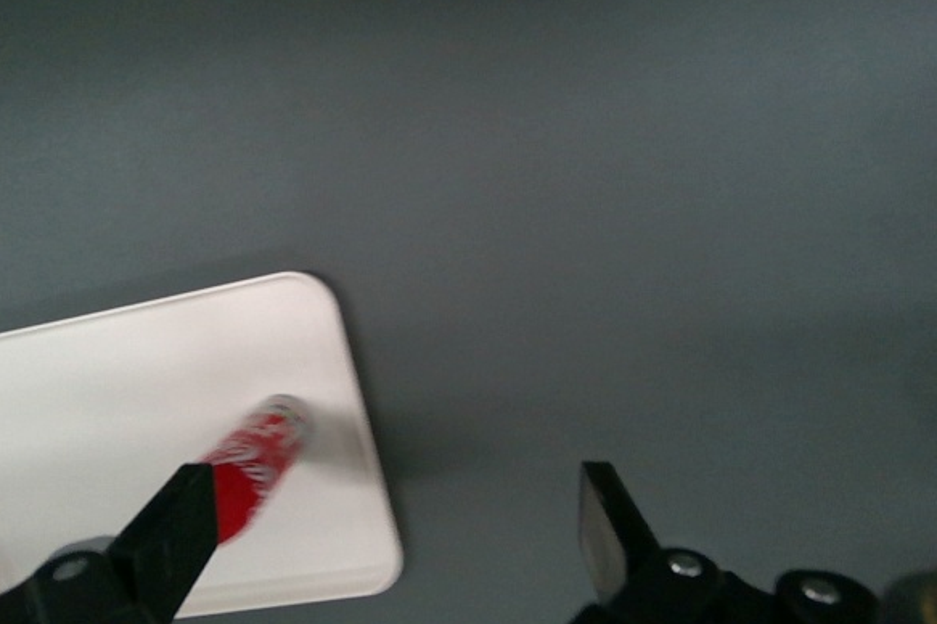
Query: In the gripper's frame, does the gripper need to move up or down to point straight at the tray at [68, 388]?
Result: down
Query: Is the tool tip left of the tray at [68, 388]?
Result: Nope.
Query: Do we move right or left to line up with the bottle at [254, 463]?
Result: left
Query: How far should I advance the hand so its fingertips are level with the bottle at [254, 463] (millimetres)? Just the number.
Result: 221
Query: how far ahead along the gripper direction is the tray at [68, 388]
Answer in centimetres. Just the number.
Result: 33.3
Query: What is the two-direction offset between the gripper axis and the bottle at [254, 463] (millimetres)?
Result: 102 left and 103 down
